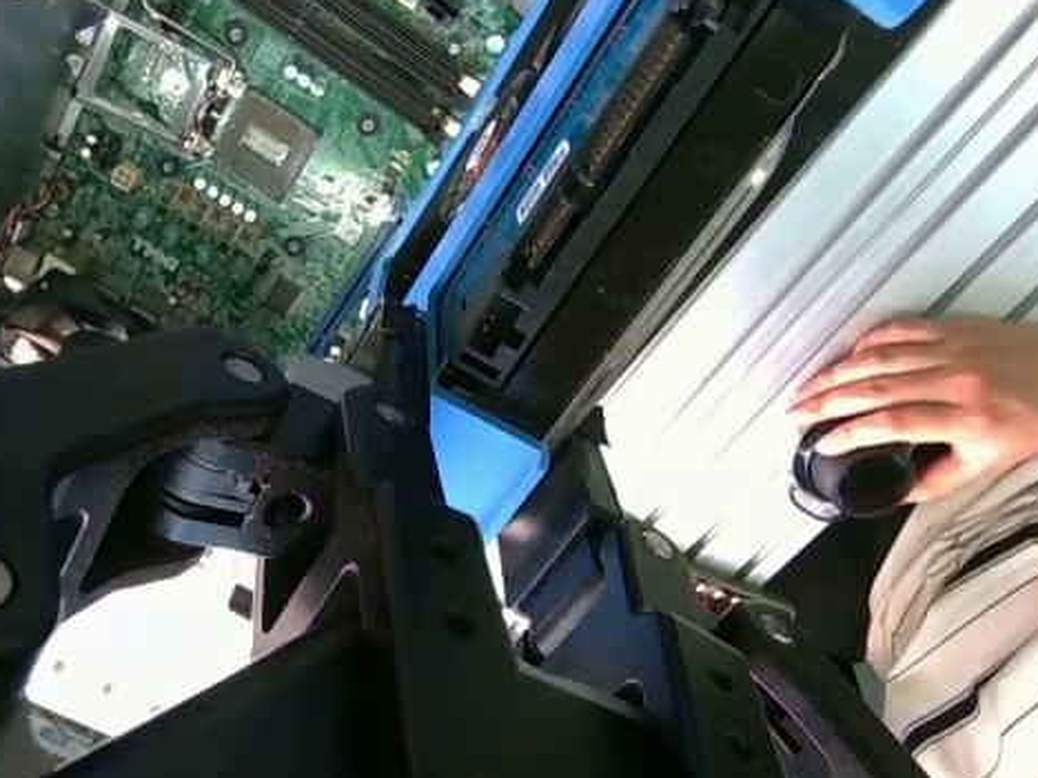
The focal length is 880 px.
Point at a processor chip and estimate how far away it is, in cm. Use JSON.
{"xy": [265, 147], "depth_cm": 44.2}
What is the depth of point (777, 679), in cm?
11.2
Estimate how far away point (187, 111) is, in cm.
43.3
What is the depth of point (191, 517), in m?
0.106
